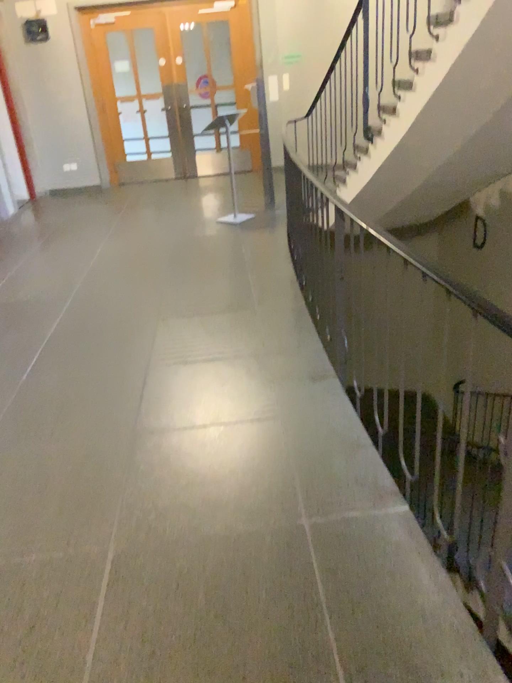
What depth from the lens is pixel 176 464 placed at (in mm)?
2359

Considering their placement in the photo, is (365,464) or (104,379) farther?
(104,379)

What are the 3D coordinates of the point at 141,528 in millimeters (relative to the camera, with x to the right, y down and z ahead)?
(-410, 701, 2043)

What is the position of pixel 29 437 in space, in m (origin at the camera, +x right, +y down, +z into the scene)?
(-1.05, 0.48, 2.64)

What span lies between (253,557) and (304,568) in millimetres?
174

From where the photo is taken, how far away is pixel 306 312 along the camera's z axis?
3715mm

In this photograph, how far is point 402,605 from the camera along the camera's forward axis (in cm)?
166

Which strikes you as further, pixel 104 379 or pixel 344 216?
pixel 104 379

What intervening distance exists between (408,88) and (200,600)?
10.6ft

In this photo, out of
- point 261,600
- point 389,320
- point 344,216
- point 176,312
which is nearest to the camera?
point 261,600

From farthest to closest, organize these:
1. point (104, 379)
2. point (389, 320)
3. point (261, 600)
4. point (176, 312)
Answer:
1. point (176, 312)
2. point (104, 379)
3. point (389, 320)
4. point (261, 600)

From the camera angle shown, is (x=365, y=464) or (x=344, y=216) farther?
(x=344, y=216)

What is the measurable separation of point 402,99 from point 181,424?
8.46 ft

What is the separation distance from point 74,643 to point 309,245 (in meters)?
2.64

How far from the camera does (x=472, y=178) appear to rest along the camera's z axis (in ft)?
14.9

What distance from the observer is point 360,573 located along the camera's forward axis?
178cm

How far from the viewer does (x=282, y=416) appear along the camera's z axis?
262 centimetres

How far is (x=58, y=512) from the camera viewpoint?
7.06 ft

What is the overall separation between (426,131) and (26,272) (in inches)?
134

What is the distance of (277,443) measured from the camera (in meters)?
2.44

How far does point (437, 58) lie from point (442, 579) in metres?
2.66

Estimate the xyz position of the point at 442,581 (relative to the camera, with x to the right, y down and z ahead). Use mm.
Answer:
(572, 754, 1723)

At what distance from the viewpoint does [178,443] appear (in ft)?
8.17
